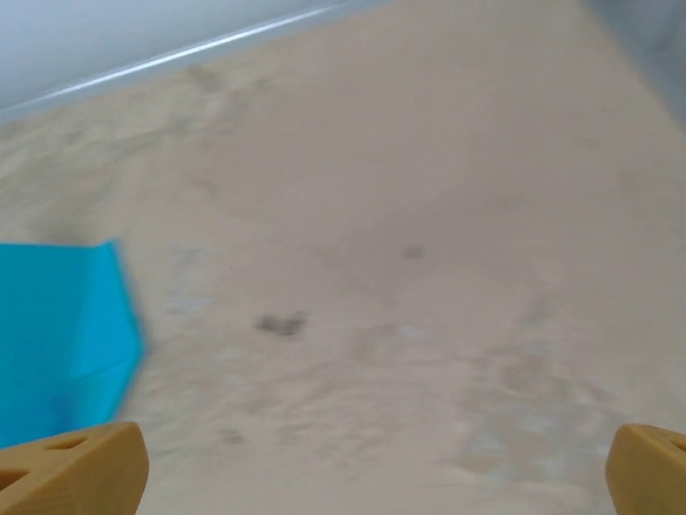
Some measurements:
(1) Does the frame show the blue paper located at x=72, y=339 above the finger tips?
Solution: Yes.
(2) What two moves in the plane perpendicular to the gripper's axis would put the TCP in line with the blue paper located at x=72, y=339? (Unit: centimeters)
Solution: Left: 20.5 cm, then down: 10.3 cm.
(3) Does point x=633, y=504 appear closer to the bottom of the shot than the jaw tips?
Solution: Yes.
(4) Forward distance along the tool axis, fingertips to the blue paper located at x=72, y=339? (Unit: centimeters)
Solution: 18.6 cm.
